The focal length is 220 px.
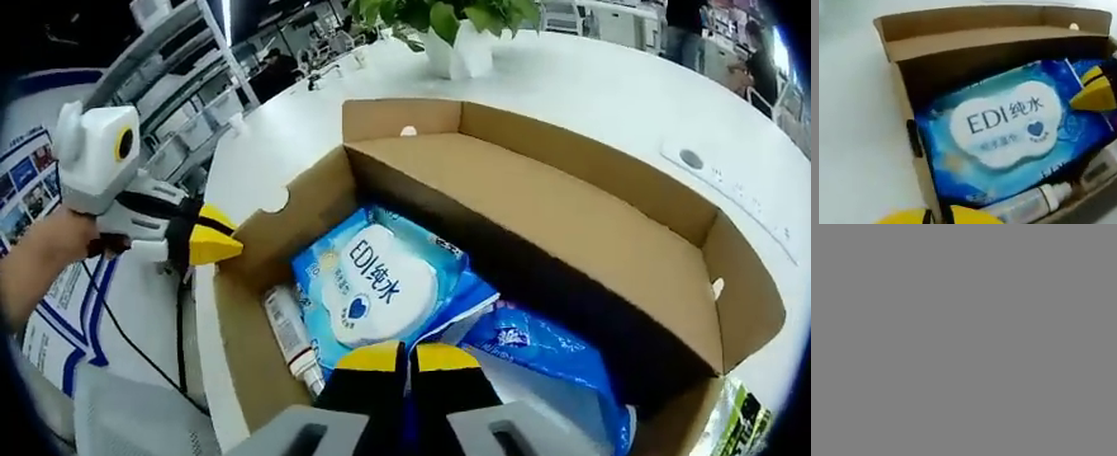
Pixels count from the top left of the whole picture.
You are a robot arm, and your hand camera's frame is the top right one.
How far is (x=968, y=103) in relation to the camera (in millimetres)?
213

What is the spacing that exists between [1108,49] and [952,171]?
269 mm

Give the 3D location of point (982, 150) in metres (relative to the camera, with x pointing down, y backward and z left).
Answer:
(0.033, -0.193, -0.013)

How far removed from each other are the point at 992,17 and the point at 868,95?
233mm

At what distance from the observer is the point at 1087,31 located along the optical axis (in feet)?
0.987

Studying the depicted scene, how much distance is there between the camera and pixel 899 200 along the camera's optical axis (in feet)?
0.629

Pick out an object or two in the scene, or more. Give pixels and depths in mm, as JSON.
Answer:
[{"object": "open shoe box", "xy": [914, 138], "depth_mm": 146}]

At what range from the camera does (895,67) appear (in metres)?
0.173

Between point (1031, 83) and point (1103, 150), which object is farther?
point (1031, 83)

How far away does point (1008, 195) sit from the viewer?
18.1 cm

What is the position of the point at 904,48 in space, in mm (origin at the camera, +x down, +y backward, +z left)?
(-86, -282, 83)

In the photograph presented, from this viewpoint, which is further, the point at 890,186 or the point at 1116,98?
the point at 890,186

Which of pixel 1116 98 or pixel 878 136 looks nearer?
pixel 1116 98

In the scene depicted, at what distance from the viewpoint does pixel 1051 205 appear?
175 millimetres

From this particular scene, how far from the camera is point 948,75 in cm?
20.9

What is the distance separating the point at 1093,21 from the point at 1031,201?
0.918 feet

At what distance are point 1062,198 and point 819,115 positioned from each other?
28.7 cm

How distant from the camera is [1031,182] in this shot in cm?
18.5
